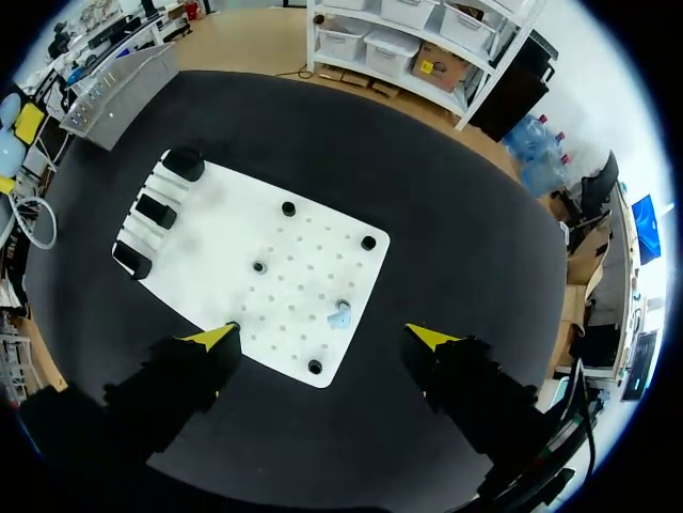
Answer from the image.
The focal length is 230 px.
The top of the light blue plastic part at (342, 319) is 3.5 cm above the tabletop.
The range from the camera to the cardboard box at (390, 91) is 121.0 cm.
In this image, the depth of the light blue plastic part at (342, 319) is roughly 16.5 cm.
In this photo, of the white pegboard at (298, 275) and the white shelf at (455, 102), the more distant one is the white shelf.
